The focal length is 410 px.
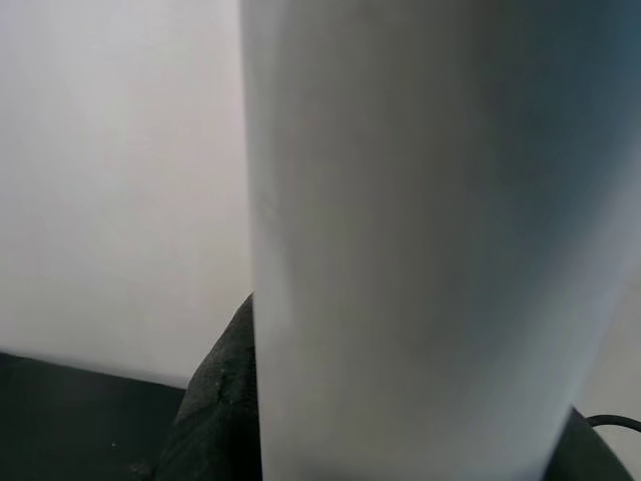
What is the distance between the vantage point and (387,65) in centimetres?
10.5

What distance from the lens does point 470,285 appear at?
87 mm

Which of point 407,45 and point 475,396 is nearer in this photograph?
point 475,396

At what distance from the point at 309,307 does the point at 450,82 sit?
6.3cm

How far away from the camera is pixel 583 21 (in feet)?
0.317

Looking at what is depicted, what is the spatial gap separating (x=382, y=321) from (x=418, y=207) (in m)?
0.029

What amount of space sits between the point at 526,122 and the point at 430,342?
0.060 meters

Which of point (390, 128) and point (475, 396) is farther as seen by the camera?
point (390, 128)

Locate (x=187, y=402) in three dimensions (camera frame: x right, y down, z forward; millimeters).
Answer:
(-22, 27, 67)

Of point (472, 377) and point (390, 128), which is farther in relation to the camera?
point (390, 128)

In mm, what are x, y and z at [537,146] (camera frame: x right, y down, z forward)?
(55, -23, 102)

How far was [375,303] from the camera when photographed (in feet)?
0.288

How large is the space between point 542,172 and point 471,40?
3.9 cm

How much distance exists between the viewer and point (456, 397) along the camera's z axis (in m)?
0.071

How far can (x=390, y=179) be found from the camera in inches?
4.00

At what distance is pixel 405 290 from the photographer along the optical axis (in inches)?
3.43

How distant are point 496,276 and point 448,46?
0.176ft

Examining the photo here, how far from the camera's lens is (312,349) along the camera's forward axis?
0.087m

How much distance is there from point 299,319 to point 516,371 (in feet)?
0.163

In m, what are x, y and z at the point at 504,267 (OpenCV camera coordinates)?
(0.043, 0.007, 0.095)

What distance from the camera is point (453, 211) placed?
9.3cm
